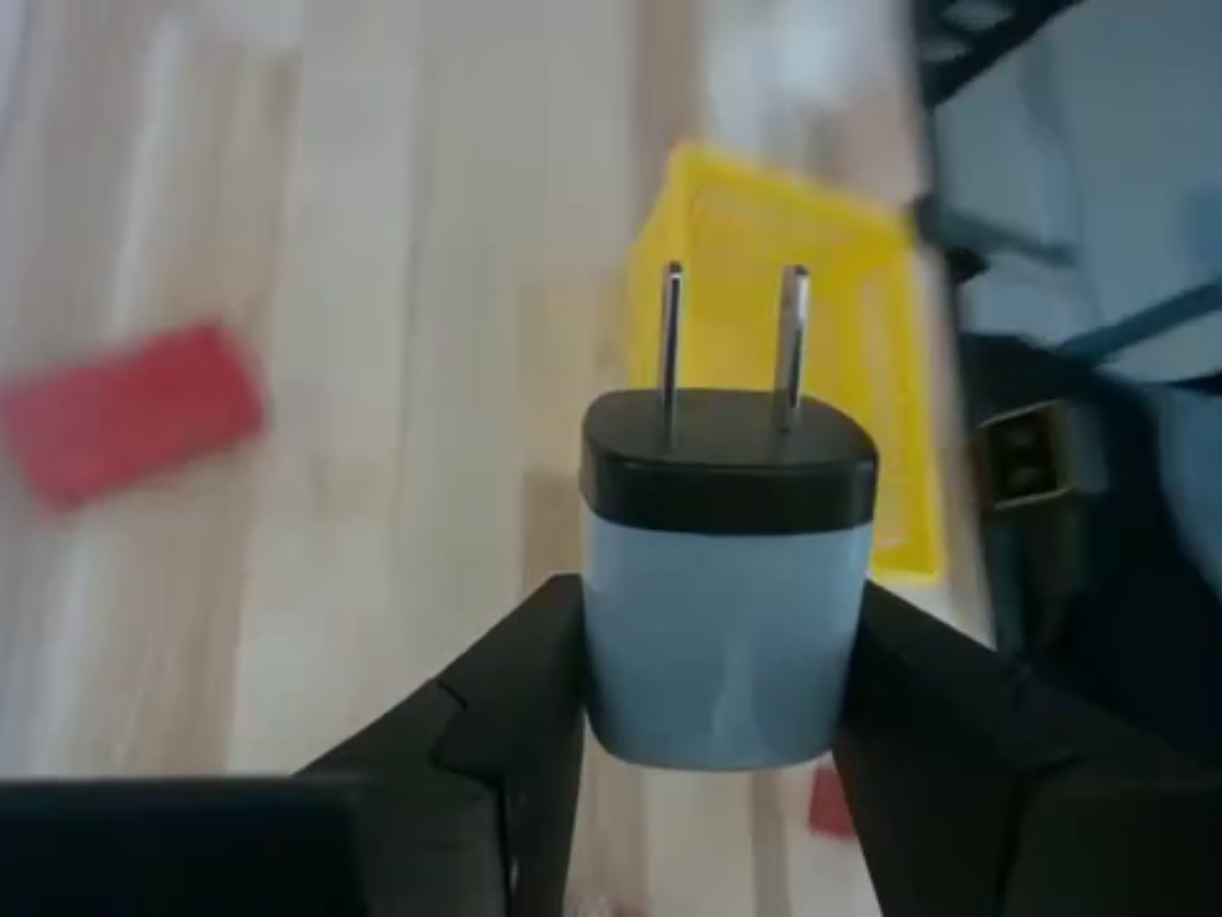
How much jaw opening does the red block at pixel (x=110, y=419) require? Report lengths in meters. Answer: 0.035 meters
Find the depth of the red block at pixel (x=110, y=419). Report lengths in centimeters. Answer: 22.5 centimeters
